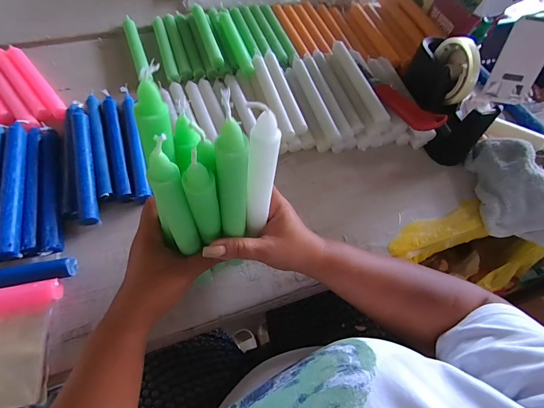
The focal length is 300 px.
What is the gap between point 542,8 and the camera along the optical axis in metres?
1.444

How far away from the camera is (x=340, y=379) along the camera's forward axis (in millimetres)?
230

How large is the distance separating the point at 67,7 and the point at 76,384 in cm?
77.4

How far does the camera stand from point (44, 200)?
0.390 metres

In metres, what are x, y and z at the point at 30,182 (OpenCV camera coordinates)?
(-0.316, -0.028, 0.395)

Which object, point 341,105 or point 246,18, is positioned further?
point 246,18

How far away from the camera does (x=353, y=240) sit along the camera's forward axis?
0.414 meters

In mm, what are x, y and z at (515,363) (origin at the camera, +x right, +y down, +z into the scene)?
(171, 112, 212)

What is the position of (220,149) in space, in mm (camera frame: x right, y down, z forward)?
(-33, -35, 195)

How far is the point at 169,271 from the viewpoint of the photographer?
0.277 metres

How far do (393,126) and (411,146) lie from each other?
53mm

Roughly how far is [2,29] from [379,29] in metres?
0.772

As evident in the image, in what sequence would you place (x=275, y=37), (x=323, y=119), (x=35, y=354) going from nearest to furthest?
1. (x=35, y=354)
2. (x=323, y=119)
3. (x=275, y=37)

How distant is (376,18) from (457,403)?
2.267 feet

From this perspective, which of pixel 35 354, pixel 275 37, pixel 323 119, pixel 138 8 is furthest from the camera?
pixel 138 8

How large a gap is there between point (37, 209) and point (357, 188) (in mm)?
433

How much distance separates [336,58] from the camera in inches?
21.34

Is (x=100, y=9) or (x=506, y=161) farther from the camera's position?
(x=100, y=9)

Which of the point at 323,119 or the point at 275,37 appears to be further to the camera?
the point at 275,37

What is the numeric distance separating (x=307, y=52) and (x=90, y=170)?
42.9 cm

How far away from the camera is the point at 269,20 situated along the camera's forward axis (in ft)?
2.091

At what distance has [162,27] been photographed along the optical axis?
0.608m

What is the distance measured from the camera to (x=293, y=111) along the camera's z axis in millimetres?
476
